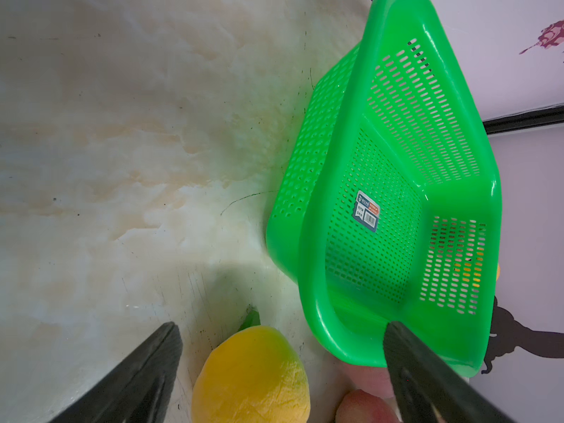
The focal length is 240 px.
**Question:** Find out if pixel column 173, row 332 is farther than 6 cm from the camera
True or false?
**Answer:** true

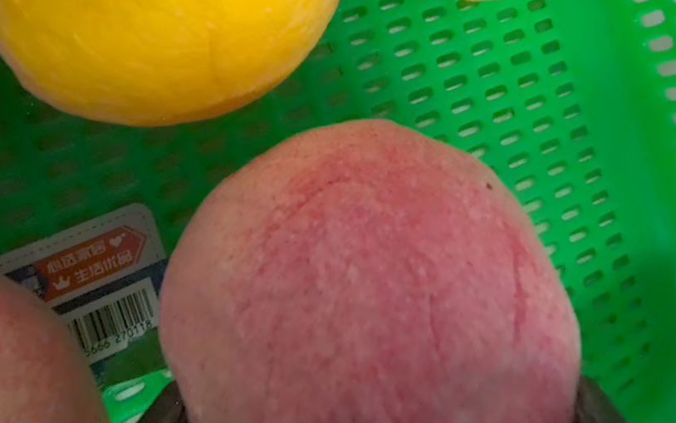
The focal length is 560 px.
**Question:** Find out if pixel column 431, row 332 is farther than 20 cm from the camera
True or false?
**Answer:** false

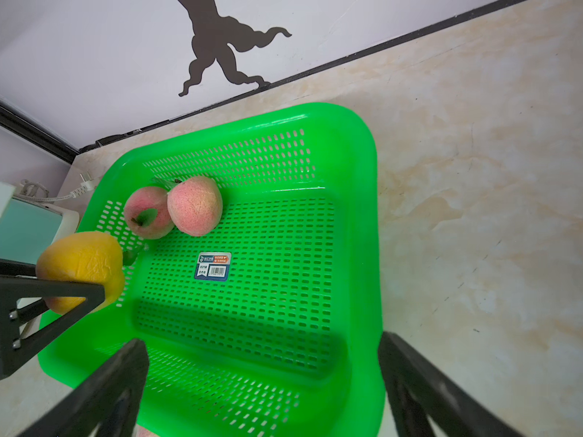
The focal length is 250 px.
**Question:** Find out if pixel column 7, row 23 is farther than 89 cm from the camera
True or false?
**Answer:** false

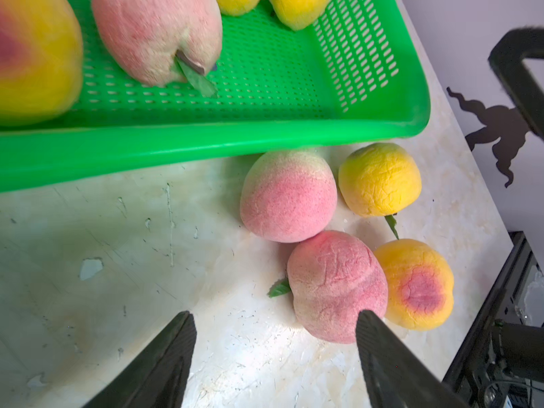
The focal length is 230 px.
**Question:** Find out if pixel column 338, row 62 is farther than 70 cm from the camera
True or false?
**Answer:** false

